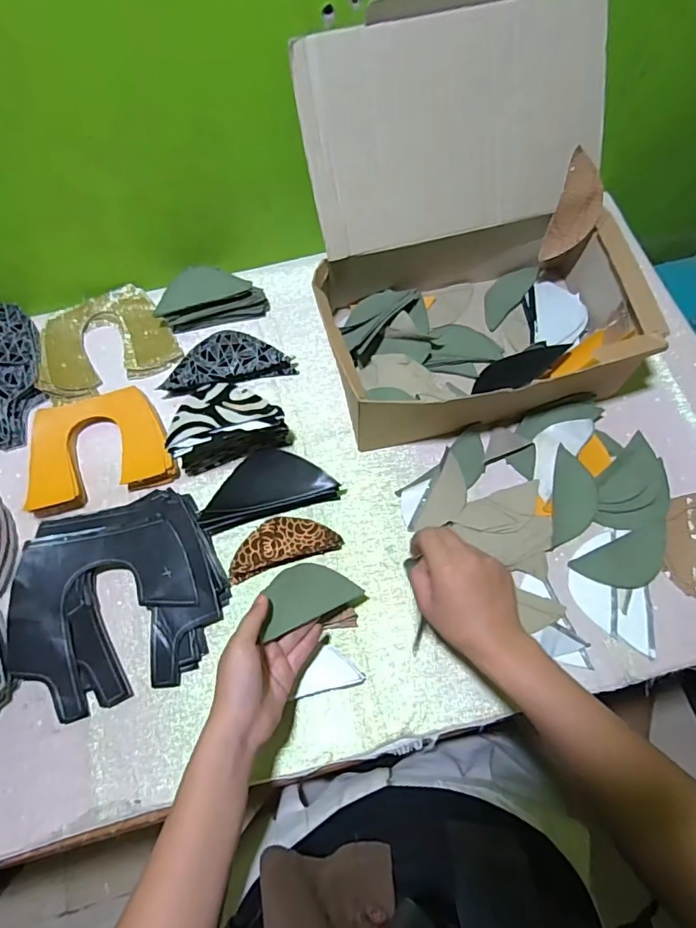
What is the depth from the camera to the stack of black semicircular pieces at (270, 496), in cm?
55.9
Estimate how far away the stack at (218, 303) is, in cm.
64.3
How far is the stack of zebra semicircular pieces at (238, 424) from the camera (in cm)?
56.1
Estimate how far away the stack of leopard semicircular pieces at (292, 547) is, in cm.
54.3
